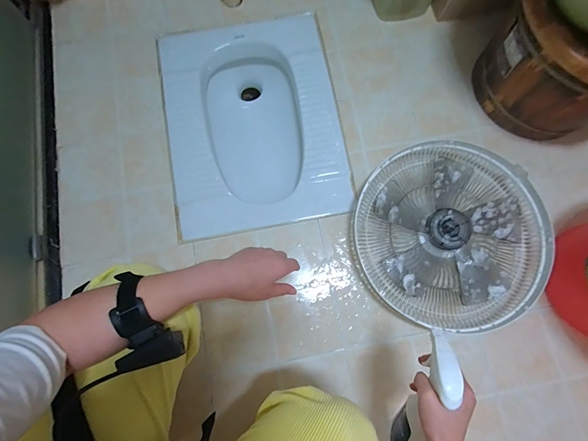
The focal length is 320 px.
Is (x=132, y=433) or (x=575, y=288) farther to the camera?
(x=575, y=288)

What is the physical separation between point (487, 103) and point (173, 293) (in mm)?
865

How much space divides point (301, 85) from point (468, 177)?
490mm

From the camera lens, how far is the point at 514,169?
27.98 inches

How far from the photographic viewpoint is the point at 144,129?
32.99 inches

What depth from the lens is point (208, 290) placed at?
378 millimetres

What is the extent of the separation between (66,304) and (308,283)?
480 mm

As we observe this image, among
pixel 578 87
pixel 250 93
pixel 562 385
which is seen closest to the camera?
pixel 578 87

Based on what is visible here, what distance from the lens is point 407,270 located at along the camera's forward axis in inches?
27.77

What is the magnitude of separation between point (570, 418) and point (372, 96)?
2.862 feet

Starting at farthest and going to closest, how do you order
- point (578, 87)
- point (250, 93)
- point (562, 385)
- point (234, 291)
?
point (250, 93)
point (562, 385)
point (578, 87)
point (234, 291)

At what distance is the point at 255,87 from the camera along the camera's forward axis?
3.488ft

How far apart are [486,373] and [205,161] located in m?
0.830

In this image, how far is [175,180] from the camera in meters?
0.797

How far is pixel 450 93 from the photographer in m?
0.849

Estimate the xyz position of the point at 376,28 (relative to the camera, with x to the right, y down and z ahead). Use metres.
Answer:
(0.237, -0.548, 0.891)

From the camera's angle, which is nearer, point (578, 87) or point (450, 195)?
point (578, 87)

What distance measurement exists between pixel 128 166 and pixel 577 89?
1.001 m

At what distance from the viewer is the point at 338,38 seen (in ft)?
2.925

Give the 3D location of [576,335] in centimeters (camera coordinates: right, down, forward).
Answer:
(64.8, 26.5, 71.2)

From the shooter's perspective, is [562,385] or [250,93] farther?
[250,93]

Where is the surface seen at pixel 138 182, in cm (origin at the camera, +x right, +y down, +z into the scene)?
(-39.3, -9.6, 80.7)

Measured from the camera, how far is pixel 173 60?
34.96 inches
